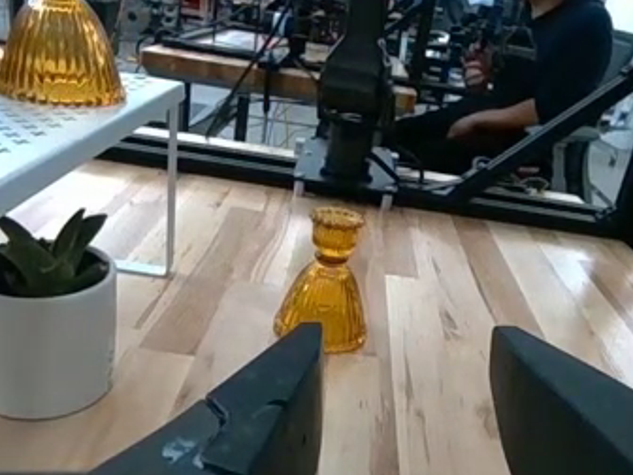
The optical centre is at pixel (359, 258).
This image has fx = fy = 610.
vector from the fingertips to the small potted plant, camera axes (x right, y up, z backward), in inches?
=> (-7.1, 0.3, -8.4)
